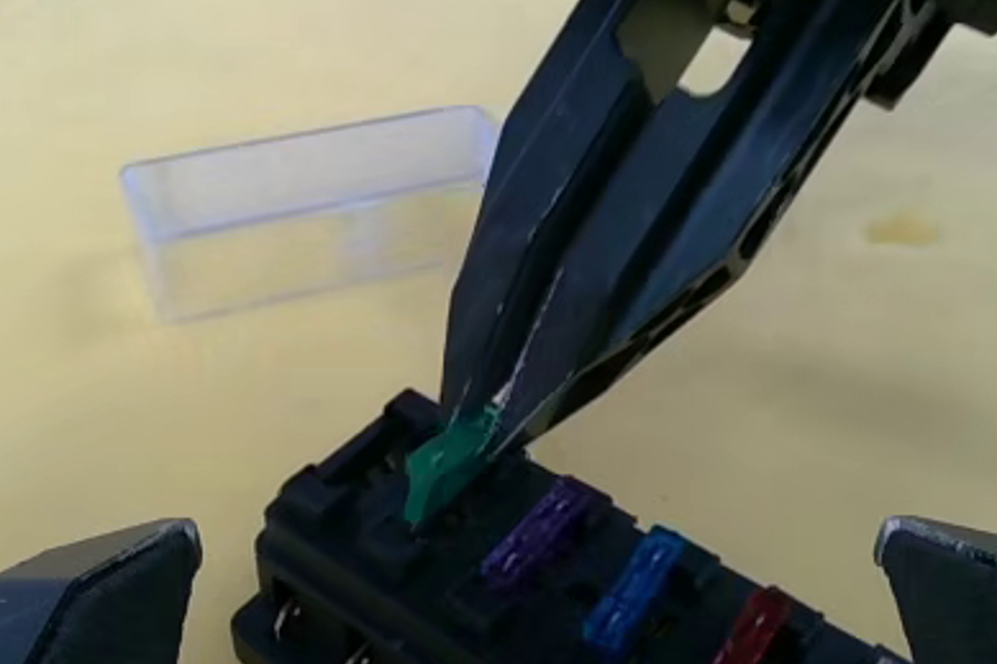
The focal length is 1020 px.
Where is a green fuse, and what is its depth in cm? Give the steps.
Pixel: (452, 460)
Endpoints: (407, 496), (494, 427)
Size in pixels = √((494 - 407)² + (496 - 427)²) = 111 px
Physical size ≈ 1.5 cm
Distance = focal length × physical size / size in pixels = 1020 × 1.5 / 111 = 13.8 cm
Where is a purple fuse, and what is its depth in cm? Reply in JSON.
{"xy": [554, 519], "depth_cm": 13.7}
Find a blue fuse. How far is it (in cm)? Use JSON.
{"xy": [616, 616], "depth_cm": 12.8}
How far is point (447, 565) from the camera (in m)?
0.138
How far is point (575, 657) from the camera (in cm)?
12.7
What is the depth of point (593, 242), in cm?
12.5
